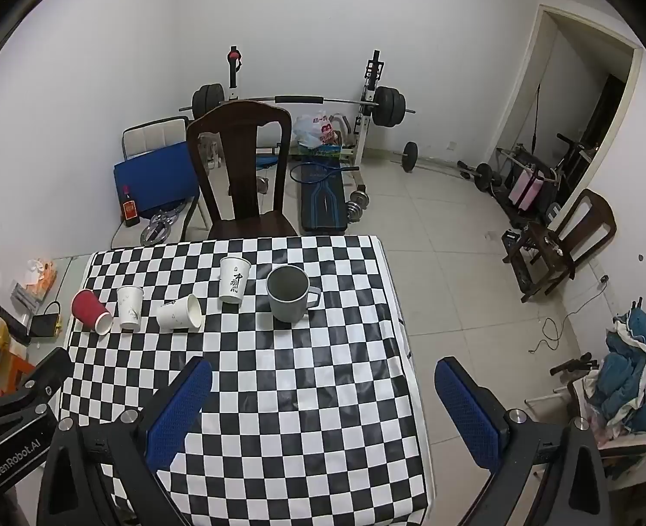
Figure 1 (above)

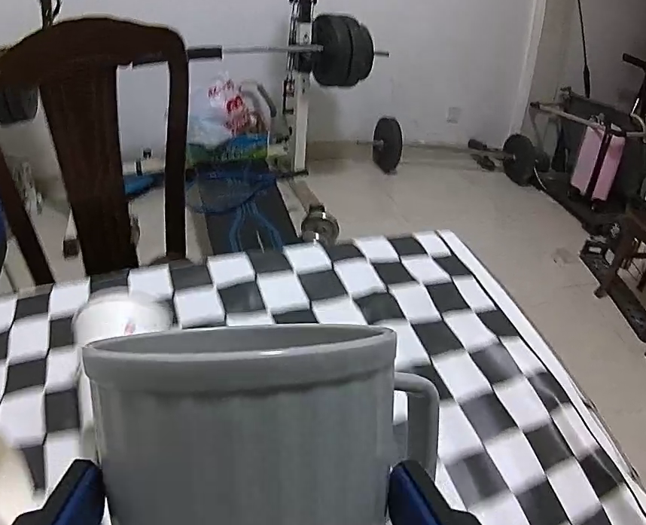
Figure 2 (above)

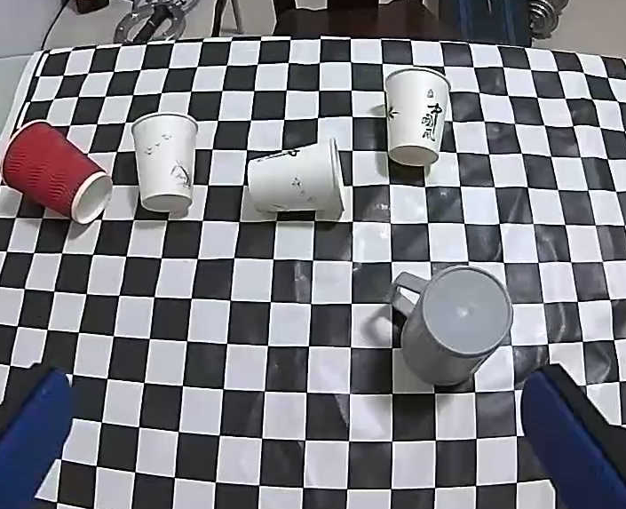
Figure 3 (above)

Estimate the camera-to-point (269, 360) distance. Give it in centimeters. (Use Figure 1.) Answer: About 39.6 centimetres from the camera.
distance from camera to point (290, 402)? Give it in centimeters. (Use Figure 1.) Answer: Roughly 36.1 centimetres.
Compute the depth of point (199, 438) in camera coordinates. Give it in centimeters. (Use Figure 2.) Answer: Depth: 7.2 centimetres.
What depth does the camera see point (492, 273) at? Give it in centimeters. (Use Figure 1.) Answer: Point (492, 273) sits about 178.3 centimetres away.
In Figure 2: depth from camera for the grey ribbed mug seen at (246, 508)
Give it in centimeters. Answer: I'd estimate 7.3 centimetres.
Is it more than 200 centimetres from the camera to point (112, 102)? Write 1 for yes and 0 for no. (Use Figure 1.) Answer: 0
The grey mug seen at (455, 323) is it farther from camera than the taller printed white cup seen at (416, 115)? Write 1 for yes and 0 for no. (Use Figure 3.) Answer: 0
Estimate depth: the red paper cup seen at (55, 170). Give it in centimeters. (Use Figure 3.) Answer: The depth is 47.9 centimetres.
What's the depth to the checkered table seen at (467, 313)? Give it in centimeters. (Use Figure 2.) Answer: The camera is 40.5 centimetres from the checkered table seen at (467, 313).
